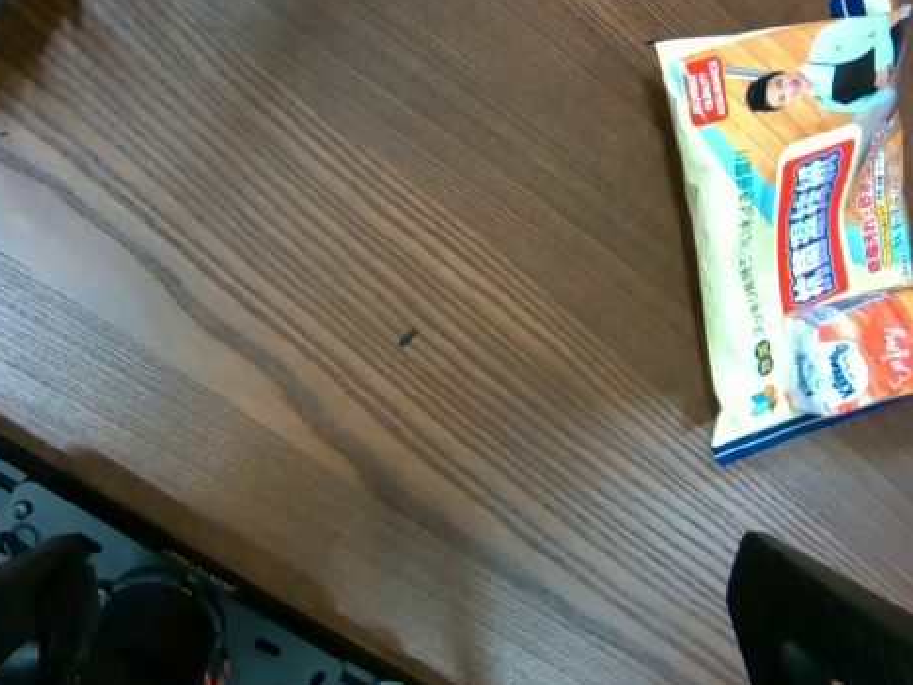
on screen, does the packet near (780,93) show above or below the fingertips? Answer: Above.
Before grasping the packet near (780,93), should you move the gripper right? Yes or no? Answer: Yes.
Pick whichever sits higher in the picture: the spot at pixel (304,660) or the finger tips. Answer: The finger tips.
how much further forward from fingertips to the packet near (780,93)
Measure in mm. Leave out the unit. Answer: 237
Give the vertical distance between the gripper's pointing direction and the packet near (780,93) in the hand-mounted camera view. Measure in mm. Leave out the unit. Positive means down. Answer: -48
